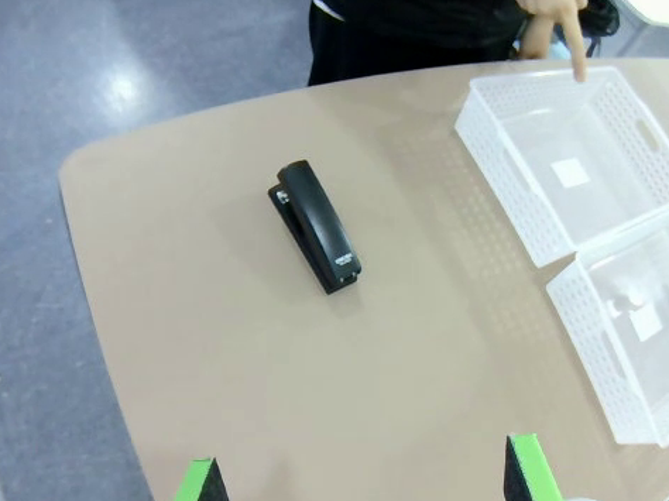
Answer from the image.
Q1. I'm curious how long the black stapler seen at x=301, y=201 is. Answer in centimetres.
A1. around 11.7 centimetres

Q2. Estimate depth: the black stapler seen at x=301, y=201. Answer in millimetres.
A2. around 436 millimetres

